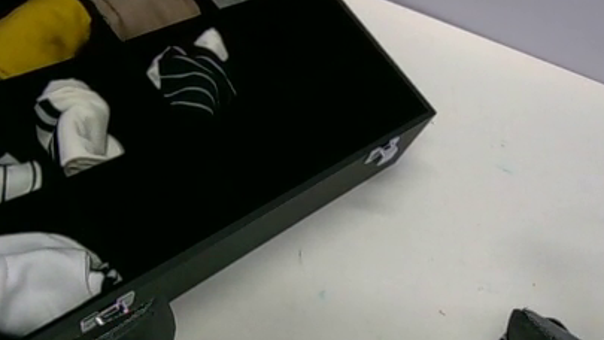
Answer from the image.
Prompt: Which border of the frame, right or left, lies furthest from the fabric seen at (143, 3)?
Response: right

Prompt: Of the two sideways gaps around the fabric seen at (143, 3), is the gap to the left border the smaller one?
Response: yes

